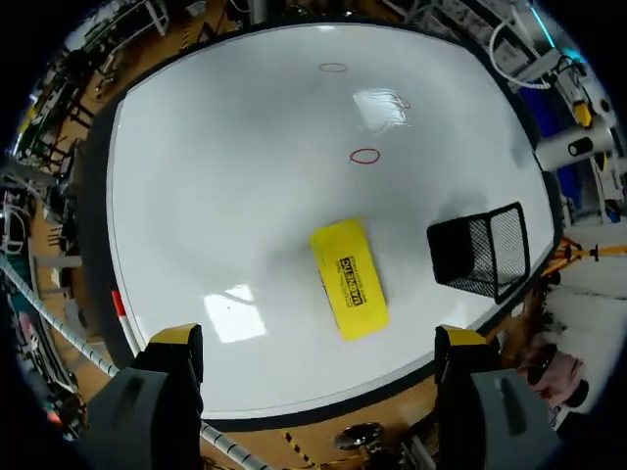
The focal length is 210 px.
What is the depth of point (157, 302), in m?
0.184
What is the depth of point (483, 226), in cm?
13.4
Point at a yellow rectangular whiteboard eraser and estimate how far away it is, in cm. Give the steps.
Location: (340, 249)
Opposite edges: (325, 288), (375, 271)
Span in the image = √((375 - 325)² + (288 - 271)²) = 53 px
True span ≈ 4.8 cm
Distance from the camera = focal length × true span / span in the image = 210 × 4.8 / 53 = 19.0 cm
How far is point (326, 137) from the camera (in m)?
0.213
